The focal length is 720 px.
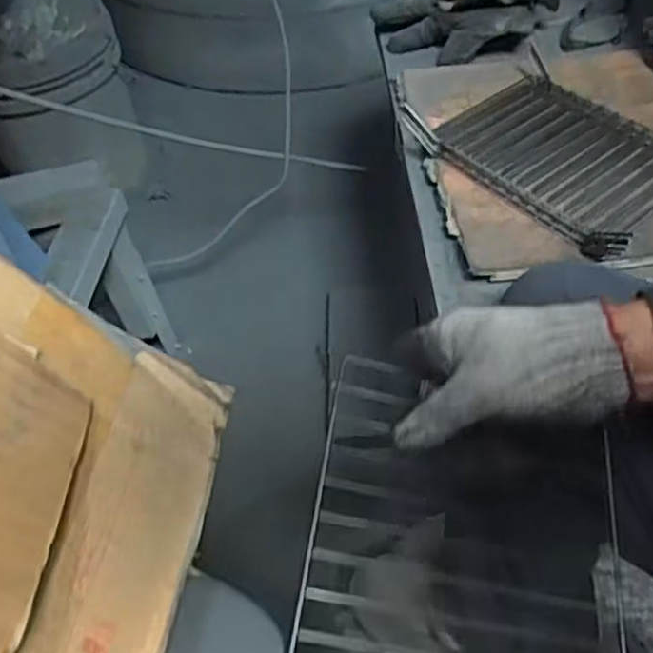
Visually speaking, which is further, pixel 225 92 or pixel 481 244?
pixel 225 92

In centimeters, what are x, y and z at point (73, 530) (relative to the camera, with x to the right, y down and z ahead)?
(-8.3, 6.7, 25.3)

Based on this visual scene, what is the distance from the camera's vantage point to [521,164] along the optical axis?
75.2 centimetres

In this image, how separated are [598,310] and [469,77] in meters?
0.564

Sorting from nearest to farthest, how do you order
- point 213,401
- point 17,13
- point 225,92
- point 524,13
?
point 213,401, point 524,13, point 17,13, point 225,92

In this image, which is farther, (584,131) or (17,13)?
(17,13)

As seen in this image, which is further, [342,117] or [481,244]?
[342,117]

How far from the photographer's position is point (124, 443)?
0.283 meters

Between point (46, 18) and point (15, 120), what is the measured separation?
0.214 m

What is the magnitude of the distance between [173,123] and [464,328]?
4.696ft

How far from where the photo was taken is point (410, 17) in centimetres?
95.4

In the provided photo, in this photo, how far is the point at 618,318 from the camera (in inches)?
15.98

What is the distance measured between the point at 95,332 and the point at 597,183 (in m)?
0.607

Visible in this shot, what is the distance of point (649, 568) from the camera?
598 mm

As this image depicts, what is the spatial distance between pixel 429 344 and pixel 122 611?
0.824 feet

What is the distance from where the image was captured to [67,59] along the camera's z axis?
1233 mm

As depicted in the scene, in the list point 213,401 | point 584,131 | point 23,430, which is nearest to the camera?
point 23,430

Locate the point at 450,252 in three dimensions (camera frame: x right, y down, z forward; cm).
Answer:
(12.3, -7.3, 69.1)

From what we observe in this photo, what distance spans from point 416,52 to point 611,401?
0.696 metres

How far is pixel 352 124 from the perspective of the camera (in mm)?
1718

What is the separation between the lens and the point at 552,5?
94.3 centimetres

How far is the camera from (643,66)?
88.5 centimetres

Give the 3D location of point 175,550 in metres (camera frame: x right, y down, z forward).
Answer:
(-0.055, 0.082, 0.280)
